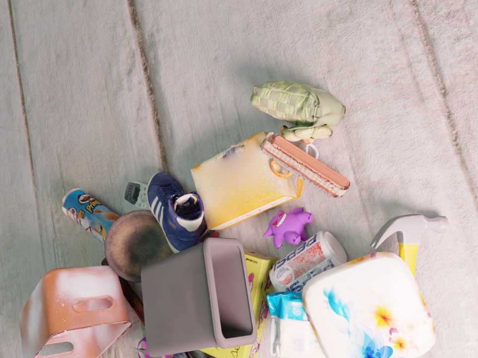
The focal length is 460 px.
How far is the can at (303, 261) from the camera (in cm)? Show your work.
Edges: (273, 286), (340, 243)
Real size across the line of sight: about 15.0 cm
Size in the image = sqrt((340 - 273)^2 + (286 - 243)^2) = 80 px
Distance = focal length * real size / size in the image = 460 * 15.0 / 80 = 86.2 cm
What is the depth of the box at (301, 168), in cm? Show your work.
Edges: (264, 139), (345, 191)
Real size across the line of sight: about 18.3 cm
Size in the image = sqrt((345 - 264)^2 + (191 - 139)^2) = 96 px
Distance = focal length * real size / size in the image = 460 * 18.3 / 96 = 87.7 cm
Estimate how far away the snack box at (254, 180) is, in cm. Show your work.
Edges: (206, 222), (303, 181)
Real size across the line of sight: about 22.1 cm
Size in the image = sqrt((303 - 206)^2 + (222 - 181)^2) = 105 px
Distance = focal length * real size / size in the image = 460 * 22.1 / 105 = 96.8 cm
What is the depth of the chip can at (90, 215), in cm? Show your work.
Edges: (64, 195), (109, 228)
Real size across the line of sight: about 14.2 cm
Size in the image = sqrt((109 - 64)^2 + (228 - 195)^2) = 56 px
Distance = focal length * real size / size in the image = 460 * 14.2 / 56 = 116.6 cm
